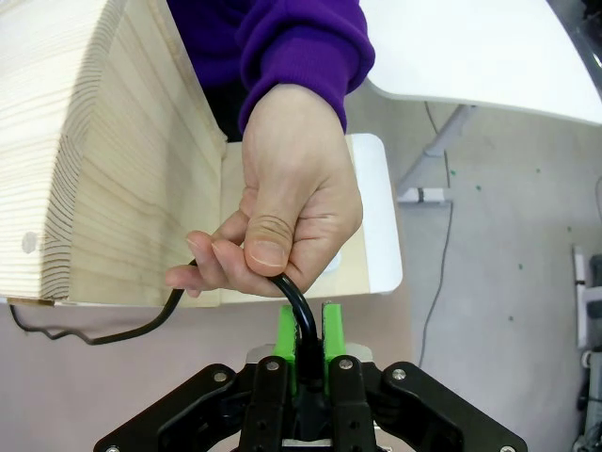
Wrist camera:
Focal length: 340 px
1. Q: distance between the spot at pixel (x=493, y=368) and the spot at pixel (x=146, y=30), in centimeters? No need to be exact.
160 centimeters.
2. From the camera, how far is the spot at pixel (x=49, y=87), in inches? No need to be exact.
4 inches.
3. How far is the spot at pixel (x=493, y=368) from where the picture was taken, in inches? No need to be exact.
49 inches.
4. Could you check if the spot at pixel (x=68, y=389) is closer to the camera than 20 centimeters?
No.
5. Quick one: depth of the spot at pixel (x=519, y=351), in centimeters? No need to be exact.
126 centimeters.
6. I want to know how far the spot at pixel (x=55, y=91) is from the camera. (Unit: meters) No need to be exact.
0.11 meters.
